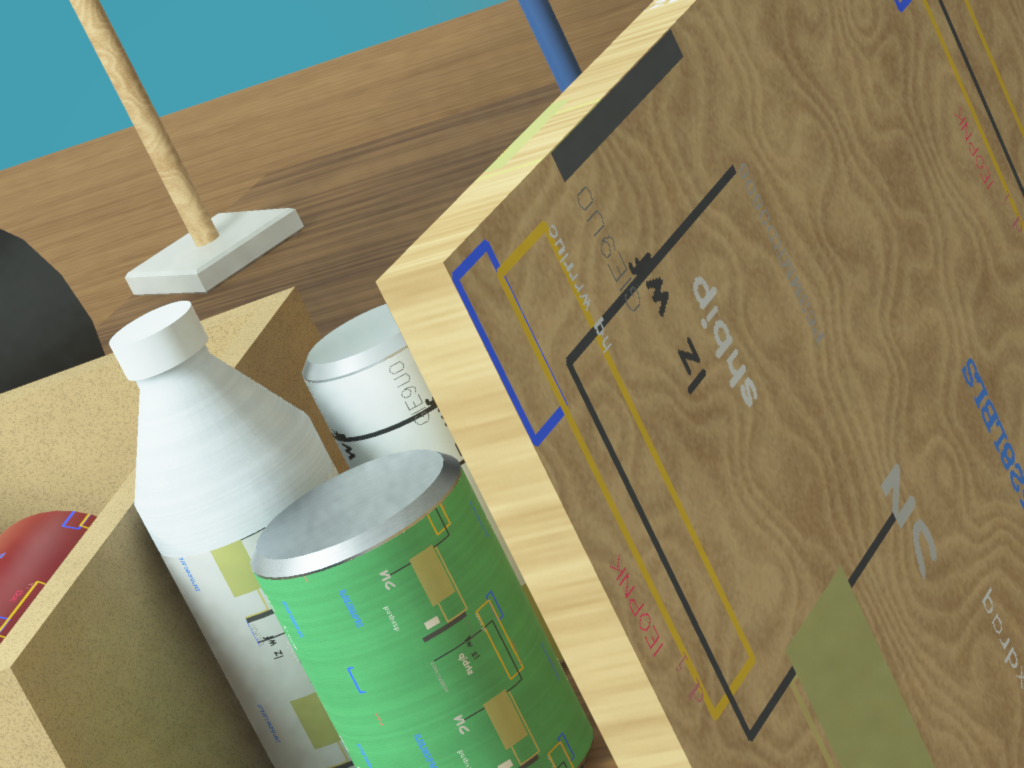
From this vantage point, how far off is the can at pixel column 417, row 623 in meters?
About 1.073 metres from the camera.
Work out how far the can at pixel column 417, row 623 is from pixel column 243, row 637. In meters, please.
~0.097 metres
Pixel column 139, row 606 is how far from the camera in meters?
I'd estimate 1.151 metres.
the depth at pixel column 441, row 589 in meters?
About 1.075 metres.
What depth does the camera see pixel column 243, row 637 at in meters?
Approximately 1.149 metres.
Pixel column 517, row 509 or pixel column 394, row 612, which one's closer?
It looks like pixel column 517, row 509 is nearer.
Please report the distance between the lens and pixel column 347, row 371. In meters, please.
Close to 1.157 metres.
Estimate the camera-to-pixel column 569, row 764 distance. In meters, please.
About 1.104 metres from the camera.
